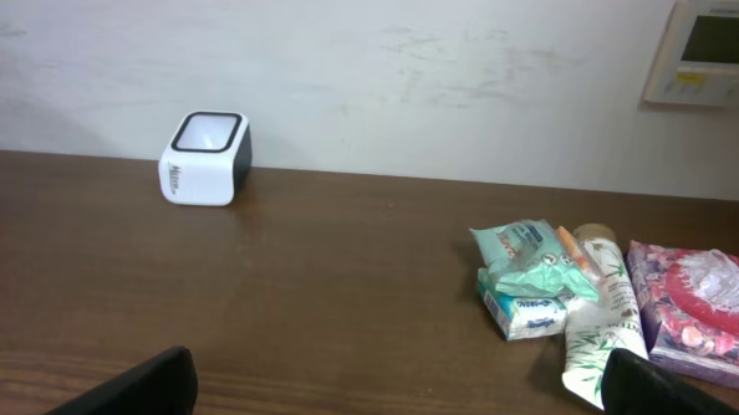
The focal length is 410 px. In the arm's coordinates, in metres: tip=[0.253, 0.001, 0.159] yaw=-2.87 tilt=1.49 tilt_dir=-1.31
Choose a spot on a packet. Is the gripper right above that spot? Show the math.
Packet: pixel (531, 271)
Spot straight below the gripper: below the image
Gap right in the image ≈ 0.118 m
Gap up in the image ≈ 0.203 m
Image right, in the arm's axes = (cos(yaw), sin(yaw)) = (cos(-2.87), sin(-2.87)) = (-0.963, -0.268)
Image up, in the arm's axes = (-sin(yaw), cos(yaw)) = (0.268, -0.963)
Move = gap right × image right + gap up × image up = 0.118 × (-0.963, -0.268) + 0.203 × (0.268, -0.963) = (-0.059, -0.227) m
Target = tip + move = (0.253, 0.001) + (-0.059, -0.227) = (0.194, -0.226) m
Distance to move = √((-0.059)² + (-0.227)²) = 0.235 m
Lined up (within 0.02 m)? 0.235 ≥ 0.02, so no
